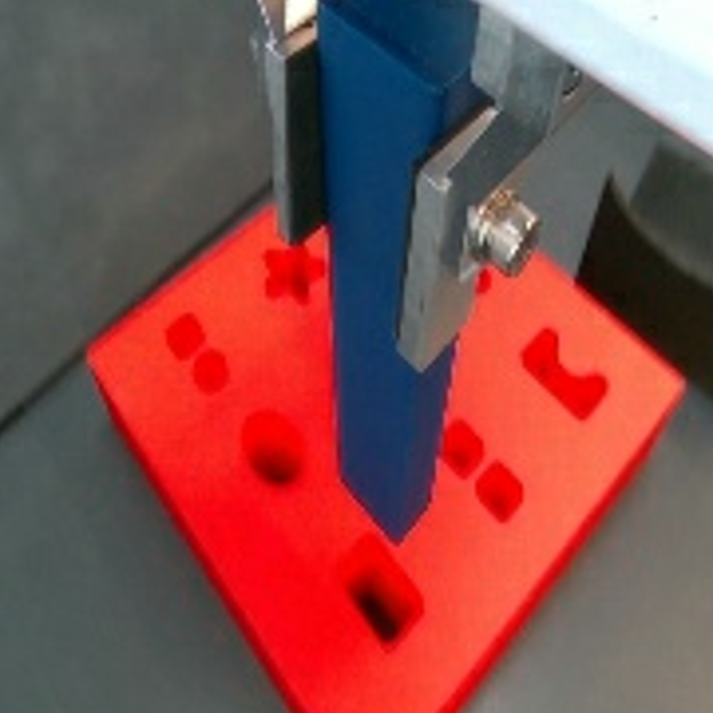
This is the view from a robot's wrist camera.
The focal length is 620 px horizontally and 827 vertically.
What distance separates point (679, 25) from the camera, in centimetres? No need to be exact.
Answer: 7 centimetres
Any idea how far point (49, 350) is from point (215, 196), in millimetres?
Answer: 140 millimetres
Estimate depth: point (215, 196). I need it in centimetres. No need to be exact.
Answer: 45 centimetres
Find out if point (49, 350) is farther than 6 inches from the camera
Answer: yep
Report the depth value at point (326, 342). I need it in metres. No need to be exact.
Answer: 0.34 metres
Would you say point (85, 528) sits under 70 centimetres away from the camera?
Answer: yep
